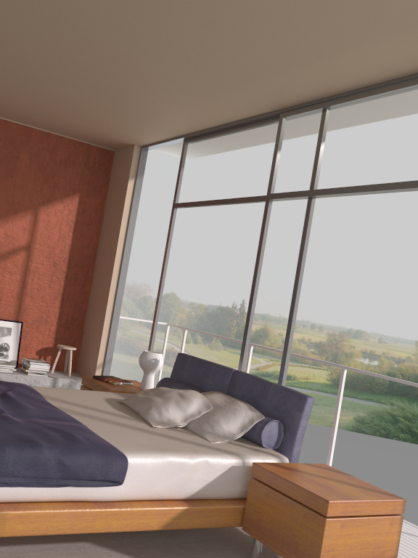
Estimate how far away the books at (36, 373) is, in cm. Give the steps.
Edge pixels: (24, 372), (48, 373)
Real size ≈ 27.9 cm
Size in the image = √((48 − 24)² + (373 − 372)²) = 24 px
Focal length ≈ 640 px
Depth = focal length × real size / size in the image = 640 × 27.9 / 24 = 744.0 cm
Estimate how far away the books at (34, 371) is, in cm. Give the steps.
Edge pixels: (20, 369), (48, 373)
Real size ≈ 32.8 cm
Size in the image = √((48 − 20)² + (373 − 369)²) = 28 px
Depth = focal length × real size / size in the image = 640 × 32.8 / 28 = 749.7 cm
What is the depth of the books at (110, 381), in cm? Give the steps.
Edge pixels: (93, 375), (132, 385)
Real size ≈ 36.4 cm
Size in the image = √((132 − 93)² + (385 − 375)²) = 40 px
Depth = focal length × real size / size in the image = 640 × 36.4 / 40 = 582.4 cm
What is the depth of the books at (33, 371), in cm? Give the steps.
Edge pixels: (22, 369), (48, 372)
Real size ≈ 30.6 cm
Size in the image = √((48 − 22)² + (372 − 369)²) = 26 px
Depth = focal length × real size / size in the image = 640 × 30.6 / 26 = 753.2 cm
